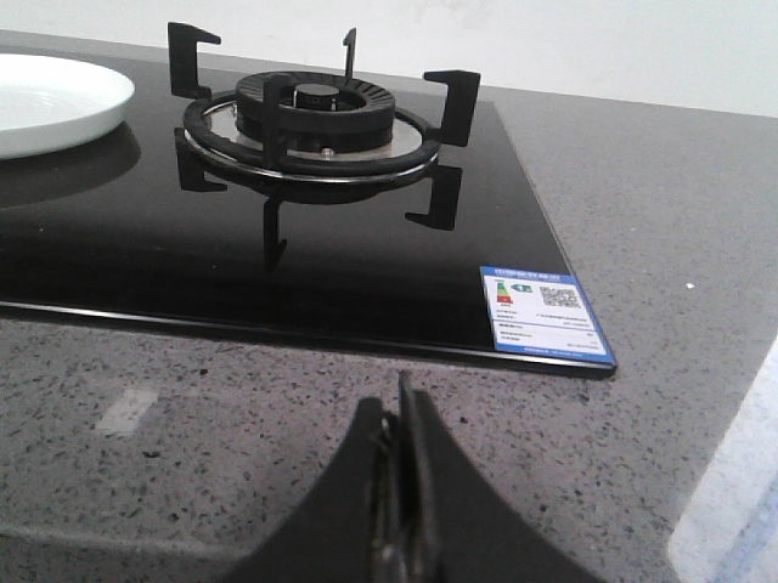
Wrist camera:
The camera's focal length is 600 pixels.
To line up with the plate at (61, 103), the gripper must shift left.
From the wrist cam's viewpoint, getting the tool on the plate at (61, 103) means going up.
Along where the gripper points, the separation between its tips and the plate at (61, 103) is 0.330 m.
